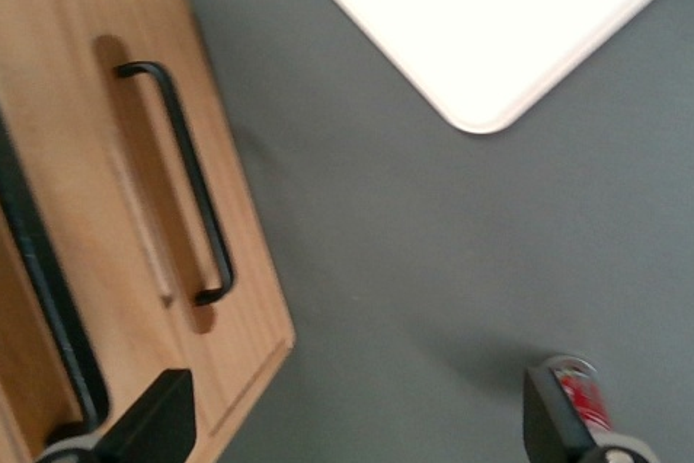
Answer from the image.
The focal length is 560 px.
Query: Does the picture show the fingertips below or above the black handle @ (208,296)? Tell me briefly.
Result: In the picture, the fingertips are below the black handle @ (208,296).
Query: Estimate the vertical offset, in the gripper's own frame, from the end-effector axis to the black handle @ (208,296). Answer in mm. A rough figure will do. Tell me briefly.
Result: Shift 51mm down.
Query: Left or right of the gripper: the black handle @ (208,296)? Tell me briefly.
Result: Left, judging by the image.
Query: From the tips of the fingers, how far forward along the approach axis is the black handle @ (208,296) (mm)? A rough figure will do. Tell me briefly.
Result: Close to 225mm.
